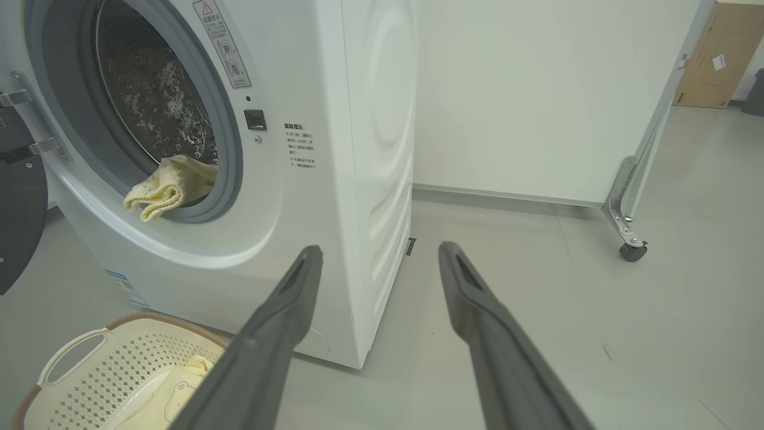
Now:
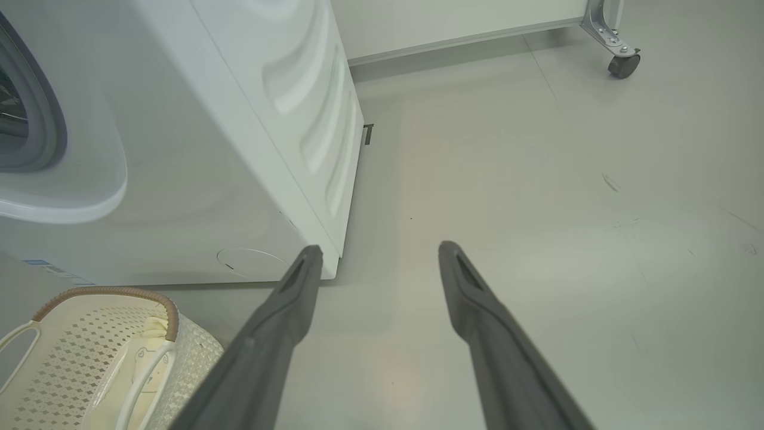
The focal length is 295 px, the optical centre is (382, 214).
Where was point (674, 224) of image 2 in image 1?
[658, 408]
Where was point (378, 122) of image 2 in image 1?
[421, 238]
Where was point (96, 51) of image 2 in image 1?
[300, 192]
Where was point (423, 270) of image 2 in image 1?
[435, 386]
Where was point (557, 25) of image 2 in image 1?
[583, 204]
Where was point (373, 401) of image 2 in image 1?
out of view
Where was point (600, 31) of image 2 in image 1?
[616, 218]
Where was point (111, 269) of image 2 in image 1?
[178, 301]
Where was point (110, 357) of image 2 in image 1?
[142, 378]
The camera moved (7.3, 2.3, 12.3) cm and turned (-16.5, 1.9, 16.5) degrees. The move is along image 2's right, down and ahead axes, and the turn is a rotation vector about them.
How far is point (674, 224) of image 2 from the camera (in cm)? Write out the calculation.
Match in image 1: (658, 408)
Lens distortion: too large to triangulate
Depth: about 42.3 cm
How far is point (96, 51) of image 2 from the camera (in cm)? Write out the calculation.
Match in image 1: (300, 192)
Lens distortion: too large to triangulate
Depth: about 18.6 cm
